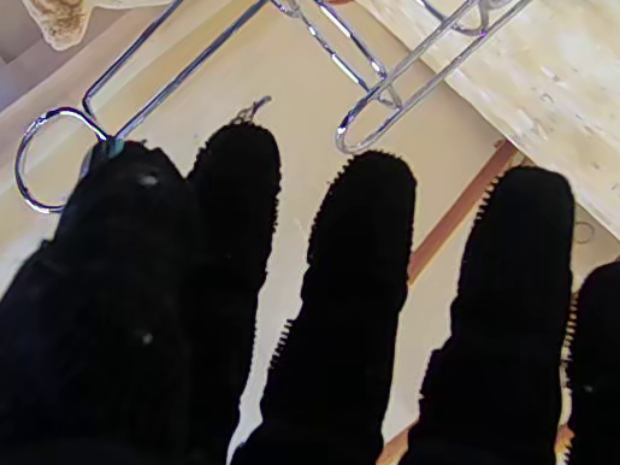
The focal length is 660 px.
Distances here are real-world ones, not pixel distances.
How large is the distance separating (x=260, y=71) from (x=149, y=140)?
3.95 inches

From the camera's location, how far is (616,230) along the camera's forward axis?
1.287ft

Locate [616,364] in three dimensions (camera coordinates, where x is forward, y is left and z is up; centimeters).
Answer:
(12.2, -5.3, -2.3)

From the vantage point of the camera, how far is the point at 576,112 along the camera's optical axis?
0.312 metres

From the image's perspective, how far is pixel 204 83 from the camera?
19.93 inches

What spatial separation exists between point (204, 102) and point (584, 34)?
1.019 ft

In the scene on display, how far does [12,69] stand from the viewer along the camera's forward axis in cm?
52.4

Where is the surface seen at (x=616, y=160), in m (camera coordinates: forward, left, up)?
(0.318, -0.140, 0.033)

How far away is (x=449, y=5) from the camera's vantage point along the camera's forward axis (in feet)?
1.092

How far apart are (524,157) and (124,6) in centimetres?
33.3

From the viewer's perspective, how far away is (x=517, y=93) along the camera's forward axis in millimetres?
356

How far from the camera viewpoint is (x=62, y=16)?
532mm

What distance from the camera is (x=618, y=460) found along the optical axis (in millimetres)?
116

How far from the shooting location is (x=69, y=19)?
1.739ft

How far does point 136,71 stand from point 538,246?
44.9 centimetres

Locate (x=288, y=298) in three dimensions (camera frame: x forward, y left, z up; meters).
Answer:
(0.461, 0.016, -0.046)
